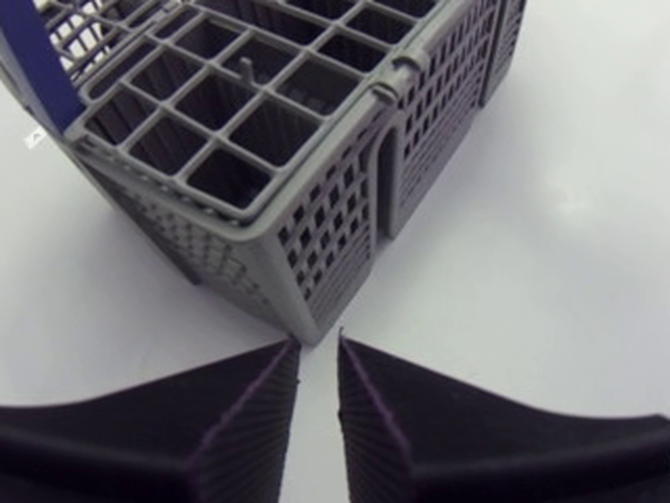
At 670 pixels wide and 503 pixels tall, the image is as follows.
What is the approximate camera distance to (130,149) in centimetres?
10.8

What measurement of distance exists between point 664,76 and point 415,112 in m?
0.243

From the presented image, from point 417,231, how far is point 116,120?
149mm

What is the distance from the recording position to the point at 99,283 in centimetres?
22.7

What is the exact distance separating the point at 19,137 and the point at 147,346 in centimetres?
19.8

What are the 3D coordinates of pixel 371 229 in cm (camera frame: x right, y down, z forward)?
(1.4, -0.8, 18.0)

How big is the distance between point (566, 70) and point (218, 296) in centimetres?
25.0

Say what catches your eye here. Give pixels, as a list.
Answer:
- basket [302,114]

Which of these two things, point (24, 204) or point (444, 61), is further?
point (24, 204)

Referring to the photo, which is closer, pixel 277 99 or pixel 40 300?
pixel 277 99

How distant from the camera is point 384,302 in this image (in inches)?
8.37

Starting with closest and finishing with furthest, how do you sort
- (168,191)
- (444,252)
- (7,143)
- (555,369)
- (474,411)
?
1. (474,411)
2. (168,191)
3. (555,369)
4. (444,252)
5. (7,143)

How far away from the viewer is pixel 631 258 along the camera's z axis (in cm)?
21.0

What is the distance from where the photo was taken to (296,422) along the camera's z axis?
0.193m

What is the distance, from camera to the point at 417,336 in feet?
0.672

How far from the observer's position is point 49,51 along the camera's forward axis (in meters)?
0.094

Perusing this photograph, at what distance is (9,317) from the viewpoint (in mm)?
222

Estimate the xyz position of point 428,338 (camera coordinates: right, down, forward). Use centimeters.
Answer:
(4.1, 3.8, 20.4)
